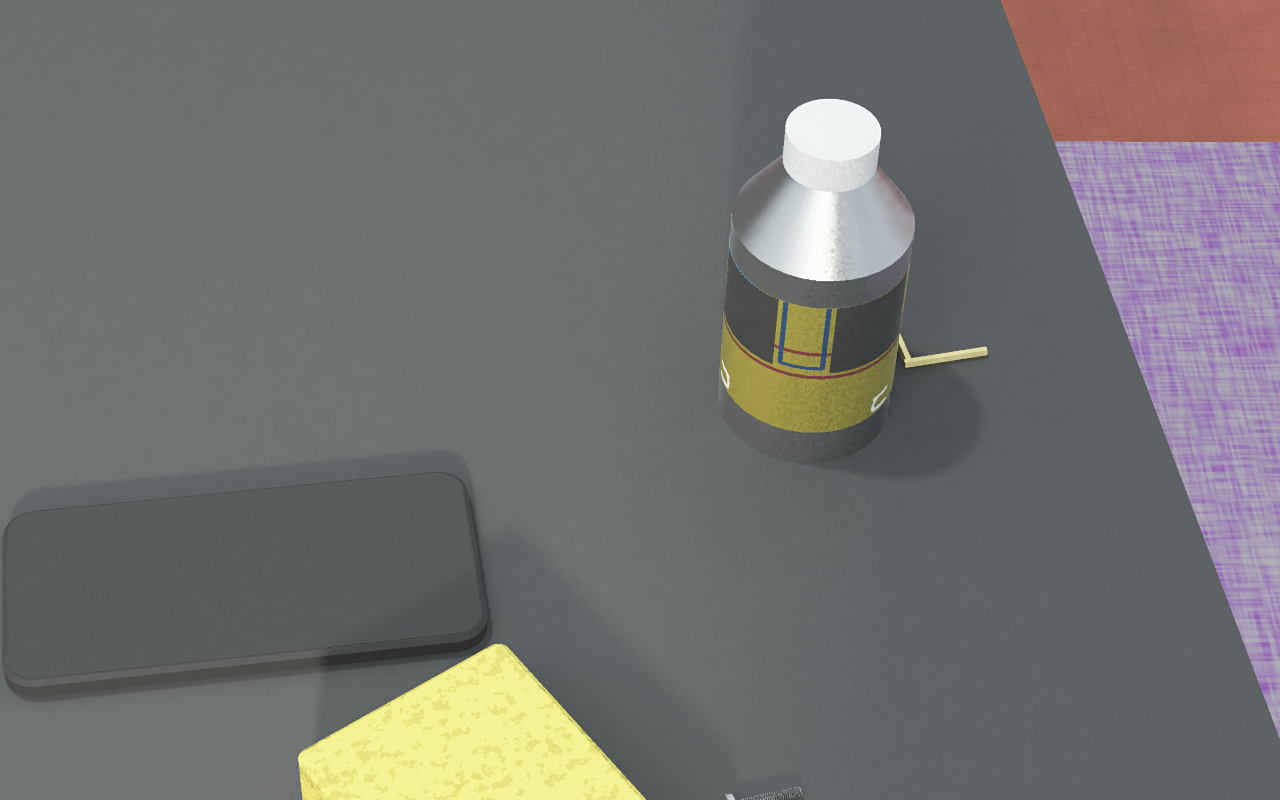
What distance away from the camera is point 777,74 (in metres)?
1.039

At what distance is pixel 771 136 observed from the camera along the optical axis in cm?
101.3

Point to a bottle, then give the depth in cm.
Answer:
(815, 290), 83.7 cm

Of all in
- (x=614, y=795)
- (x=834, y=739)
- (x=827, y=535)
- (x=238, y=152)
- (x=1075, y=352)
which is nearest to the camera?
(x=614, y=795)

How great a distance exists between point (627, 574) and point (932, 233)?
0.202 meters

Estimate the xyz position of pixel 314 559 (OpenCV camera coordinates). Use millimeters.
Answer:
(-104, 51, 847)

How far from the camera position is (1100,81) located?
2.038m

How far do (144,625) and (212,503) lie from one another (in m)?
0.054

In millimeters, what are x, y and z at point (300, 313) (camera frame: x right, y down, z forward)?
(-120, -31, 937)

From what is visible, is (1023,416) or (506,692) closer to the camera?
(506,692)

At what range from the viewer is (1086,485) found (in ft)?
2.926

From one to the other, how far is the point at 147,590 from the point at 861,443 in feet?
0.799

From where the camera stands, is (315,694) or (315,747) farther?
(315,694)

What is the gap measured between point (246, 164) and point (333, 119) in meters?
0.041

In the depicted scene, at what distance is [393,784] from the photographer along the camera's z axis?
751mm

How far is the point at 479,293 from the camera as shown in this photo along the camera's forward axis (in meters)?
0.947

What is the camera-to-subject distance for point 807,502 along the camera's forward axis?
0.882 meters

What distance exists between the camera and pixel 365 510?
0.862 m
